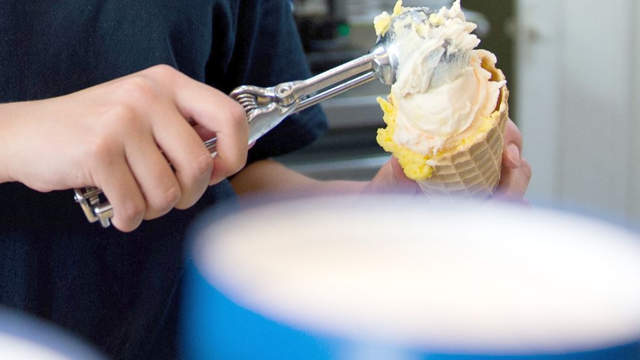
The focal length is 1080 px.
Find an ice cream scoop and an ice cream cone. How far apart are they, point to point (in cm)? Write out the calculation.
Ice cream scoop: pixel (290, 99), depth ≈ 53.5 cm
Ice cream cone: pixel (458, 152), depth ≈ 58.6 cm
Difference across the image ≈ 9.3 cm
Depth difference = 58.6 − 53.5 = 5.1 cm
Straight-line distance = √(difference across the image² + depth difference²) = √(9.3² + 5.1²) = 10.6 cm
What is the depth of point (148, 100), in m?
0.496
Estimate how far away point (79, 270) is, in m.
0.646
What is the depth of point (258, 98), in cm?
54.0
